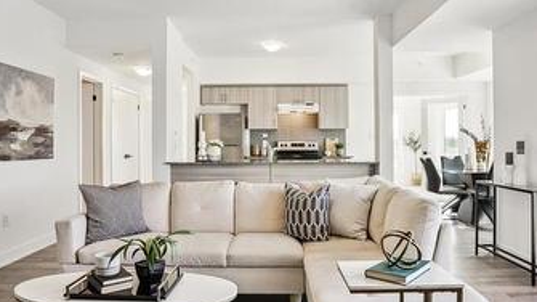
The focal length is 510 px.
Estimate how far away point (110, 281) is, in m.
2.271
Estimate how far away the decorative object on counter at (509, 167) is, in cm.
470.3
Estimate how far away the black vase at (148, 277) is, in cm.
225.0
